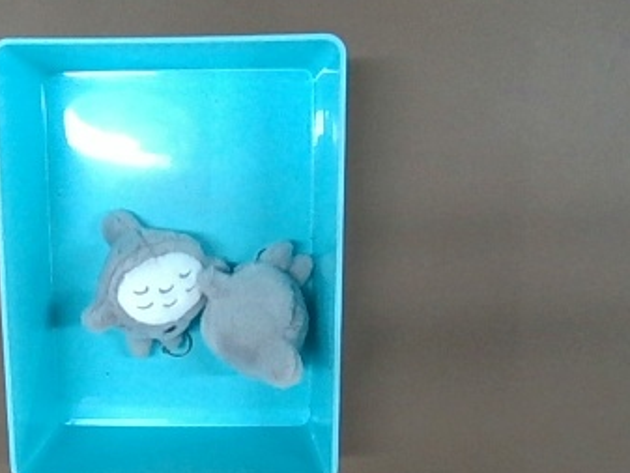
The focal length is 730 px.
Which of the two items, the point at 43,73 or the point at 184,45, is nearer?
the point at 184,45

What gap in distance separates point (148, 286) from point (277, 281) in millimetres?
97

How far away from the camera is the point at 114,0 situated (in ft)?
1.88

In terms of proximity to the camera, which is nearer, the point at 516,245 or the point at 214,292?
the point at 214,292

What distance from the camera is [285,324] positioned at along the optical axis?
0.54 m

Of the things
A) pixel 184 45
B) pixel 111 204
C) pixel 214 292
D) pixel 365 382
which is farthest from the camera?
pixel 365 382

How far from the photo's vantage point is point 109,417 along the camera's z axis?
60.5 cm

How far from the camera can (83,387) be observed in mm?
600

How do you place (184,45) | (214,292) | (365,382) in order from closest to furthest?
1. (184,45)
2. (214,292)
3. (365,382)

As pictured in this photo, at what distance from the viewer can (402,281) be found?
0.62 metres

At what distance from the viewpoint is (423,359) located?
2.067ft

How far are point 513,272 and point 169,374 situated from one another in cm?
30.3

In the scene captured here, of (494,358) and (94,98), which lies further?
(494,358)

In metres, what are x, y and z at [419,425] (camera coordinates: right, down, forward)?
(0.089, 0.164, 0.635)

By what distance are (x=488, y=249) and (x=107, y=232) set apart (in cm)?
31.6

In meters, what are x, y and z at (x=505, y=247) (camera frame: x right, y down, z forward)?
(0.156, 0.010, 0.628)

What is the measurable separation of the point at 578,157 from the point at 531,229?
68 mm

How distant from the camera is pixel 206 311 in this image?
1.810 ft

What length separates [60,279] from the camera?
1.931 ft

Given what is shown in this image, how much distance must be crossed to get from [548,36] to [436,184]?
5.69 inches

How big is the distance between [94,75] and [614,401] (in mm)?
518

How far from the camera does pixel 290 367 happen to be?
52.3 centimetres

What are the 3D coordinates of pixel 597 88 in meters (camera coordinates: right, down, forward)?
(0.224, -0.118, 0.623)
